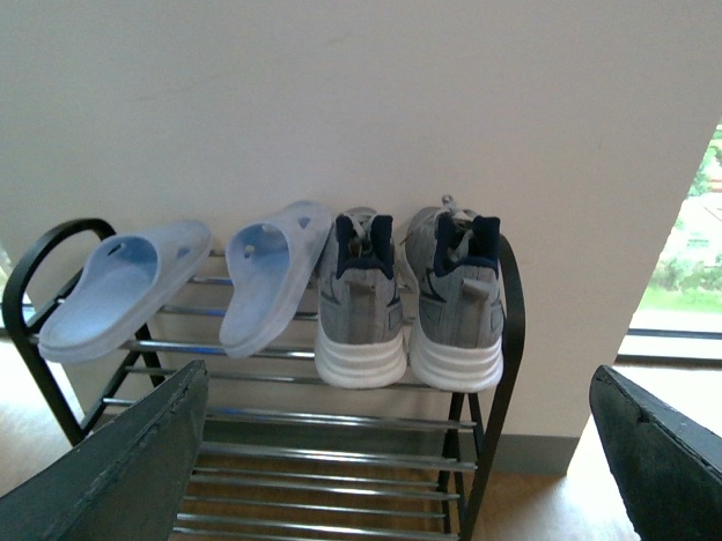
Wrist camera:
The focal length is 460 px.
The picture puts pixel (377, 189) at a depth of 0.533 meters.
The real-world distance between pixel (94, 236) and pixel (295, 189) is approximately 0.272 meters.
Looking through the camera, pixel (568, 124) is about 0.487 meters away.
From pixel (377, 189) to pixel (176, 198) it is 0.241 meters.
